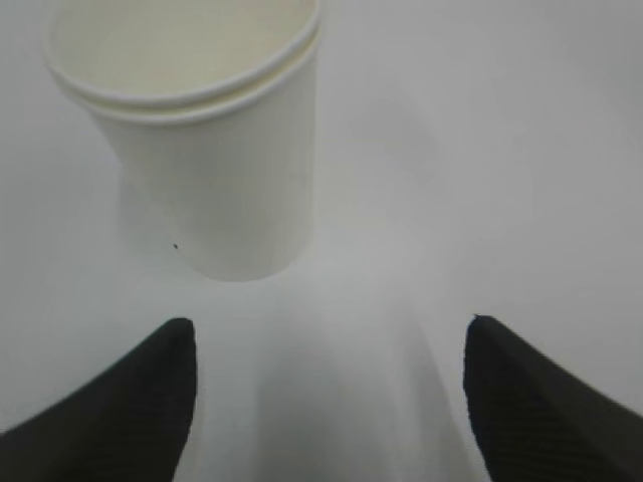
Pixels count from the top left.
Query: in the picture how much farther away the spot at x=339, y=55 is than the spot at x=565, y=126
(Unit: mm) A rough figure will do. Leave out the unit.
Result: 45
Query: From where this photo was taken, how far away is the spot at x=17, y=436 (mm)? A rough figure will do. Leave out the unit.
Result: 71
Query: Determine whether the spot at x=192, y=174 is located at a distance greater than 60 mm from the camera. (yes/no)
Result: Yes
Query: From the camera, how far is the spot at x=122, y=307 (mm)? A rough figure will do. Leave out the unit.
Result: 166
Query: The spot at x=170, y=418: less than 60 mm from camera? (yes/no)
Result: No
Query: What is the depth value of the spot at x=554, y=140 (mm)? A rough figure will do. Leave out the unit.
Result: 205
